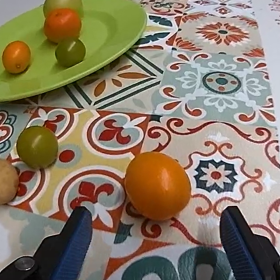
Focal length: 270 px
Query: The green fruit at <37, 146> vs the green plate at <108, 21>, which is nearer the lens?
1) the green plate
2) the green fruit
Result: 2
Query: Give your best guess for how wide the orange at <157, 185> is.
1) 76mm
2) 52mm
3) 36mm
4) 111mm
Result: 3
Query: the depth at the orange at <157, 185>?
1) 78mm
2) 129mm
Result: 2
